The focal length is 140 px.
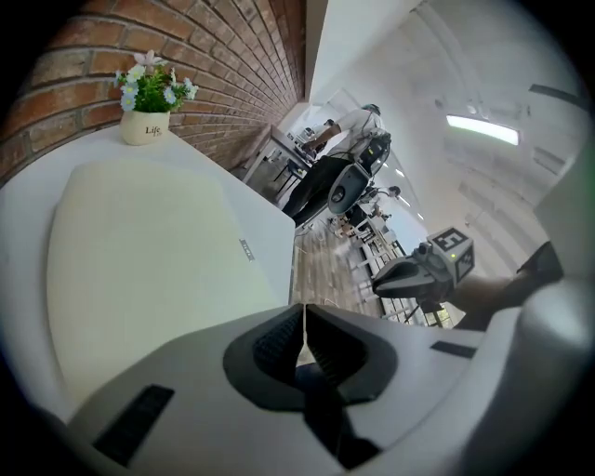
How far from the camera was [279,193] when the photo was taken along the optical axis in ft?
7.559

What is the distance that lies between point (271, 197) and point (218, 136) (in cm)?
134.4

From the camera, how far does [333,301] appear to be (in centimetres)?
170.3

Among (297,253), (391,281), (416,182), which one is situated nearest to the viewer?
(391,281)

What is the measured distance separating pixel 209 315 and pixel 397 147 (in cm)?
377.6

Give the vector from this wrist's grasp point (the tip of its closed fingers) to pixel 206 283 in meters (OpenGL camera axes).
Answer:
(-0.146, -0.014, -0.070)

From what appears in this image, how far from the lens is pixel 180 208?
20.7 cm

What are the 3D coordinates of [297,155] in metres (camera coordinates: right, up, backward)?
(-0.022, 0.847, -1.327)

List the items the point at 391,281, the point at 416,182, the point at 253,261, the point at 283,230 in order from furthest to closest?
the point at 416,182, the point at 283,230, the point at 253,261, the point at 391,281

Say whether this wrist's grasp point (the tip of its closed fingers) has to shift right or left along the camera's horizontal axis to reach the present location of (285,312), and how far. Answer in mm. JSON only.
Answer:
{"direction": "left", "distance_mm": 18}

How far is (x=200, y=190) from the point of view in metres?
0.261

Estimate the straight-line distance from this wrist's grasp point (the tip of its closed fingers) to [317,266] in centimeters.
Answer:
187.2

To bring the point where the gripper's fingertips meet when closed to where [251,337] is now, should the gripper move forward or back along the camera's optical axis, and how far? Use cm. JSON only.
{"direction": "back", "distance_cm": 5.3}

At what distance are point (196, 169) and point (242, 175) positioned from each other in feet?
5.770

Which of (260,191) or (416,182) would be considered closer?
(260,191)

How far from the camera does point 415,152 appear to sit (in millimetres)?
2289

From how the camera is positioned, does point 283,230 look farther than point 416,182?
No

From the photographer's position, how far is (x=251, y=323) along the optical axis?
0.072m

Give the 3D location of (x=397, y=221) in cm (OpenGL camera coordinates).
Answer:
(256.4, 41.6, -325.3)

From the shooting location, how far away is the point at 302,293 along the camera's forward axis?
1469mm

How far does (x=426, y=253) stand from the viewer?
0.679 feet

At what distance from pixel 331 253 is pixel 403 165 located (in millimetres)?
2709

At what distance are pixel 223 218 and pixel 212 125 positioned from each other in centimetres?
76.5

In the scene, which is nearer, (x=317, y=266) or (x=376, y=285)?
(x=376, y=285)

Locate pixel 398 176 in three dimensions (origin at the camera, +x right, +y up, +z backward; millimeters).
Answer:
(2568, 1608, -3055)

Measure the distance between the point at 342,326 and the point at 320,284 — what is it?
177.8cm

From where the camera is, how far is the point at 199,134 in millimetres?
550
